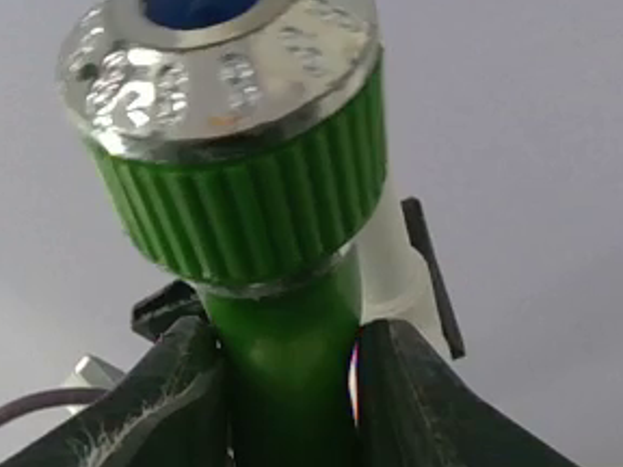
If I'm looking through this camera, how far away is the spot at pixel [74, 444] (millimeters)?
Depth: 93 mm.
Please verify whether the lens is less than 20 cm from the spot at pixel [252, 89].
yes
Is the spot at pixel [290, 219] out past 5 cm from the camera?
yes
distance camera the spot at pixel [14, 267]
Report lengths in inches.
About 30.7 in.
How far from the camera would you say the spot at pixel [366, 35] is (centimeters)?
About 10.6 cm from the camera.
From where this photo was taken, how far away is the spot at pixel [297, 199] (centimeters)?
I'd estimate 10.9 cm.
